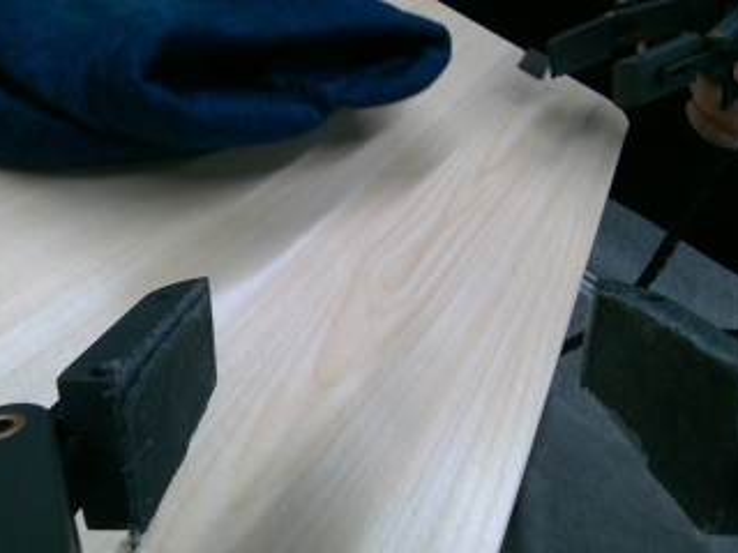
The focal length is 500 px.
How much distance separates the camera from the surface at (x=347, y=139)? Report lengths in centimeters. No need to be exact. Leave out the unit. 25
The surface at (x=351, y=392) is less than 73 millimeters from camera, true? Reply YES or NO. NO
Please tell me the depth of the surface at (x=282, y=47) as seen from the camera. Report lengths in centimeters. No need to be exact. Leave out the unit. 18
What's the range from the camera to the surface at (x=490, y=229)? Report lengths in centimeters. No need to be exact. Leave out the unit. 24
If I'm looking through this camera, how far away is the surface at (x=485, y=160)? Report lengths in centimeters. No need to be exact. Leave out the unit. 27
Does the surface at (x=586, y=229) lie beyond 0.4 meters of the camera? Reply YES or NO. NO
